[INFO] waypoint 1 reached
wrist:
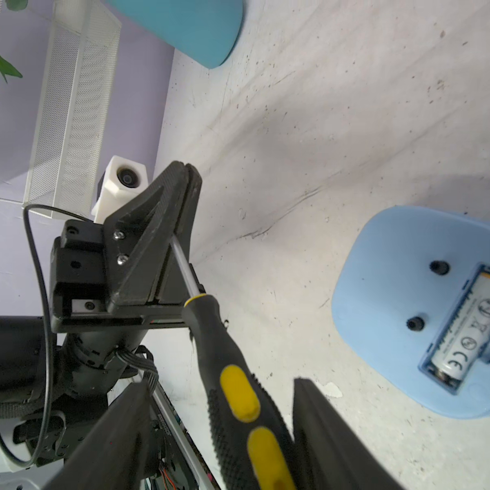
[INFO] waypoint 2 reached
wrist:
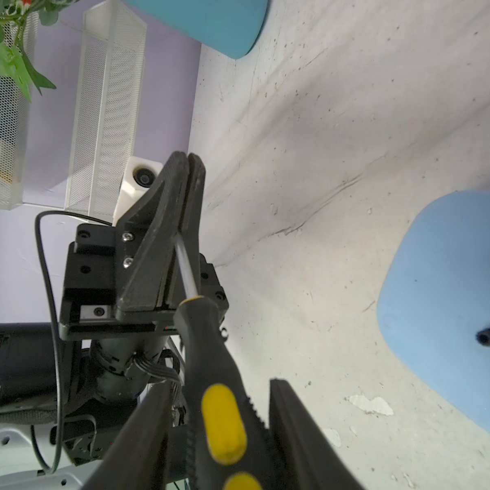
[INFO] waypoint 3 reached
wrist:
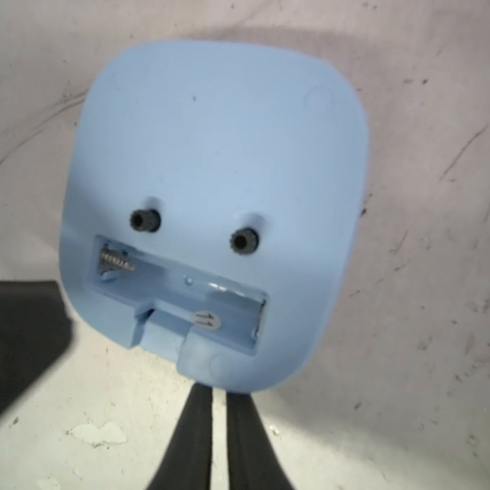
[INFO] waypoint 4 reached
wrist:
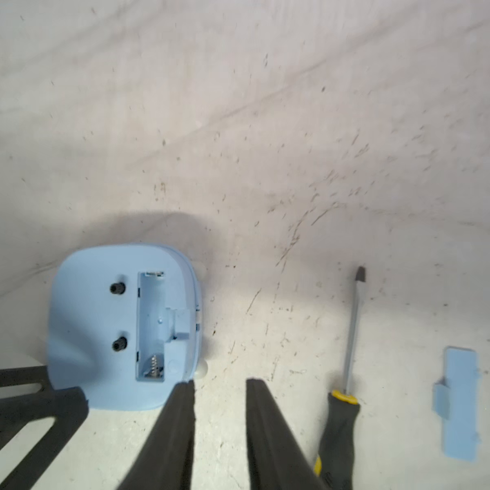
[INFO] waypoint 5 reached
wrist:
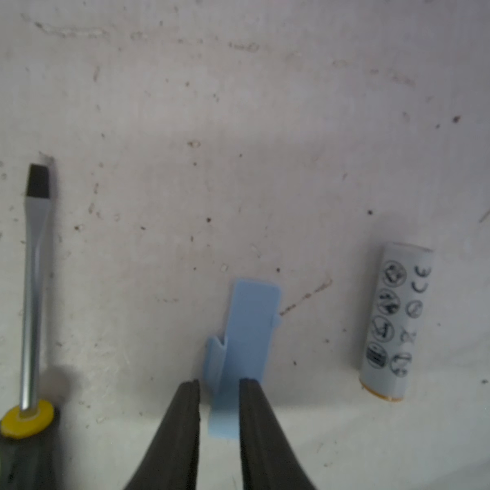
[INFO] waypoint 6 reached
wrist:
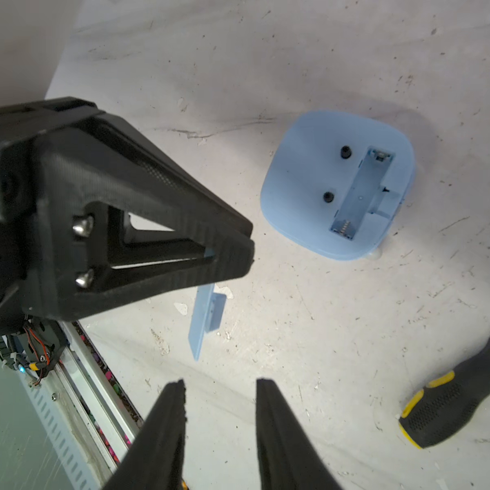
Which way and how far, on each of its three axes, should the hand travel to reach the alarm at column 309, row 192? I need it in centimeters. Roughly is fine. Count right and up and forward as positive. [6, 3, 13]
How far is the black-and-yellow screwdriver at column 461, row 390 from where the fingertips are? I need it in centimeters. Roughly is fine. 17
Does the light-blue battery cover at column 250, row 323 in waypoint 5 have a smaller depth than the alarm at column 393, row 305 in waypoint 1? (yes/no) Yes
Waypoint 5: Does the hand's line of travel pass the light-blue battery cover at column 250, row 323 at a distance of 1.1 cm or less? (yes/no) No
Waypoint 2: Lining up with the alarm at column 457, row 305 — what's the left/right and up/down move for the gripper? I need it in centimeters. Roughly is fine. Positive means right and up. [11, 1]
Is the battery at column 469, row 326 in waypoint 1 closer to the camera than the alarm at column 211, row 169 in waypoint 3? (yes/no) No
